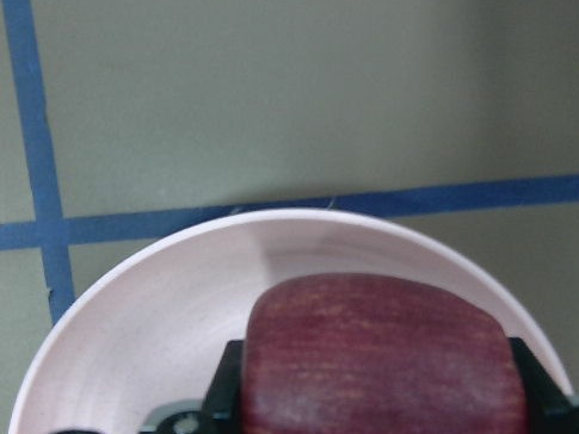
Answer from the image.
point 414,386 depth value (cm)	11.4
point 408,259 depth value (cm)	18.1
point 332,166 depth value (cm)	19.9
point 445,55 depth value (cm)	19.1
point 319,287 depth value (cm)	13.7
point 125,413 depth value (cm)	20.9
